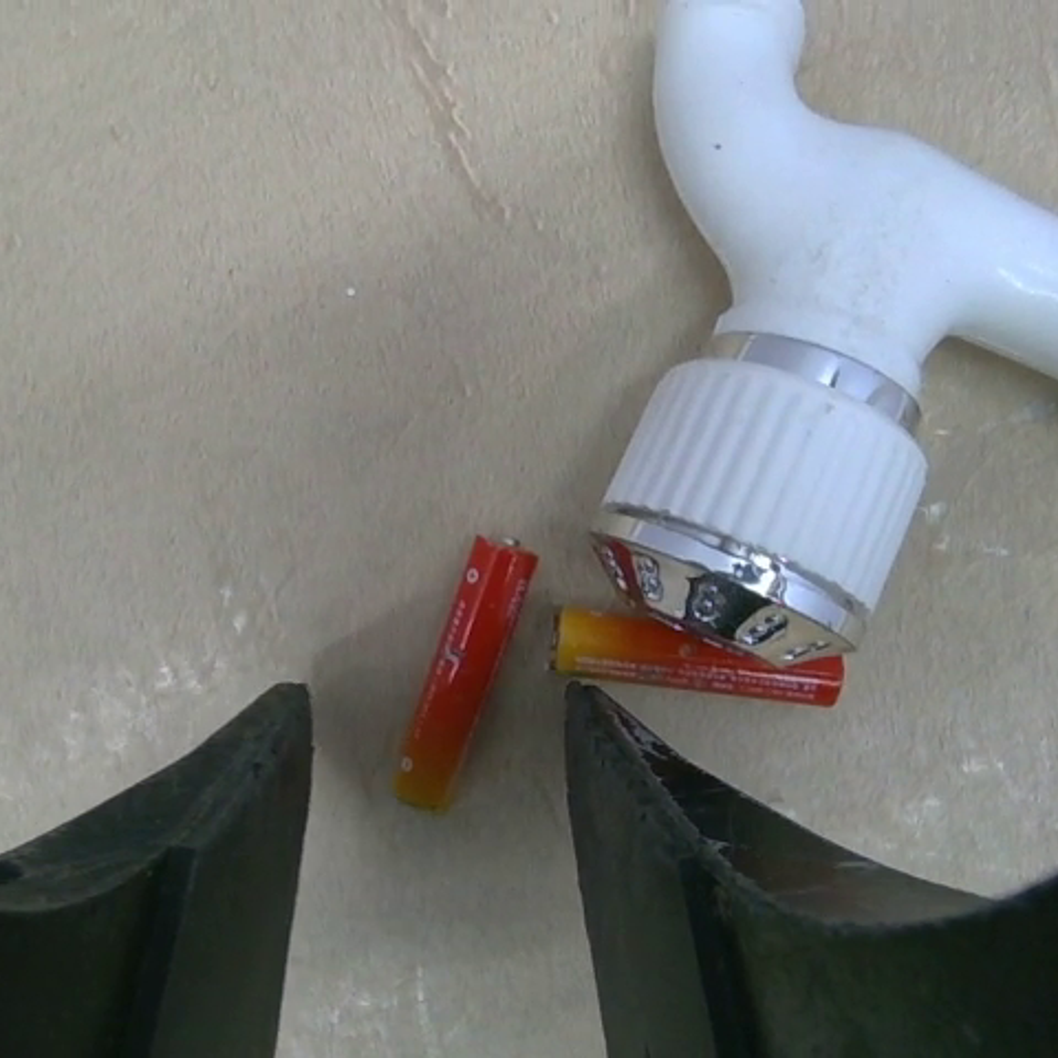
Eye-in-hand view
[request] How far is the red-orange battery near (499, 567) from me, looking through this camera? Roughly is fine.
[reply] 15 cm.
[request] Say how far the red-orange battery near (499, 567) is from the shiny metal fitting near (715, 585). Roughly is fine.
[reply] 4 cm.
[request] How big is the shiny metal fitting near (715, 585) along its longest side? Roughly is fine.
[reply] 4 cm.
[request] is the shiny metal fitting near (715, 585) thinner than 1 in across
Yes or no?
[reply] Yes.
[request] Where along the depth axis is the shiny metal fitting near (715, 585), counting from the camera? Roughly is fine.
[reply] 12 cm.
